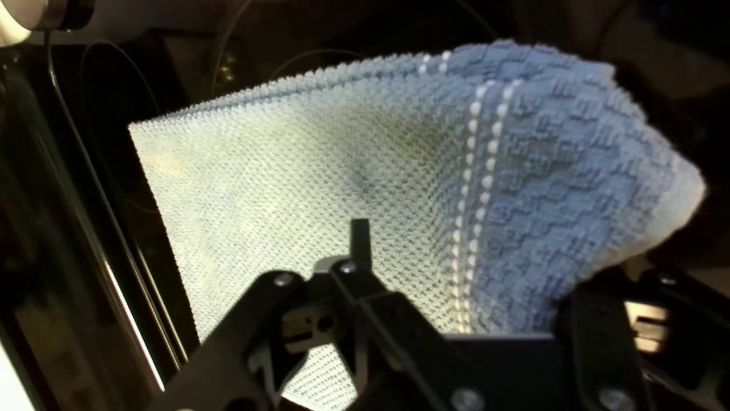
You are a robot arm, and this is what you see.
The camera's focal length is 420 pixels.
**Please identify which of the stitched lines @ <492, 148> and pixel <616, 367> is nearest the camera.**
Pixel <616, 367>

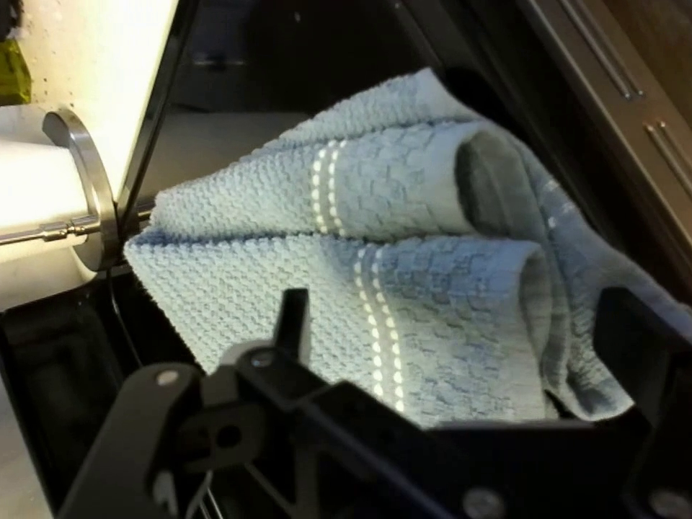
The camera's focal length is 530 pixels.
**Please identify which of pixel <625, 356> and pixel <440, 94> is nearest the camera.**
Pixel <625, 356>

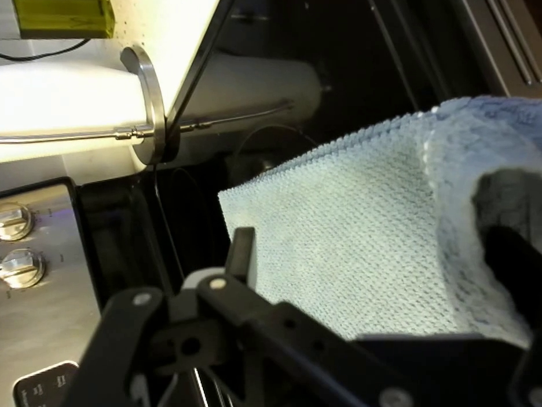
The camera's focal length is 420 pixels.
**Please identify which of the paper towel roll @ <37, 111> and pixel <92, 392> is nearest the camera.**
Pixel <92, 392>

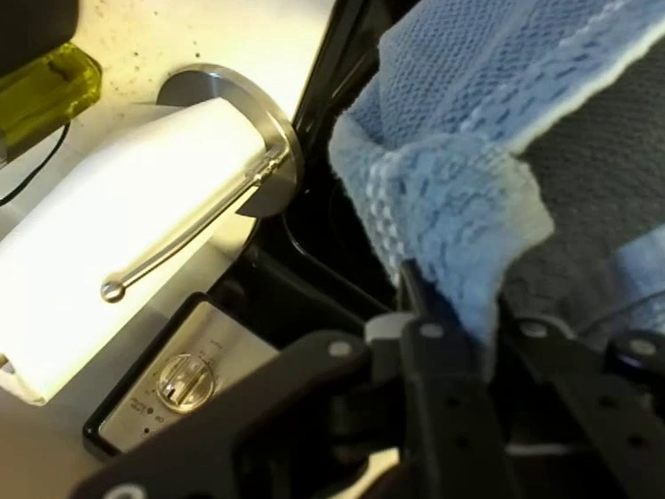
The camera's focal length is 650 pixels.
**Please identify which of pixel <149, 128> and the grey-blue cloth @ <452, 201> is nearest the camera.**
The grey-blue cloth @ <452, 201>

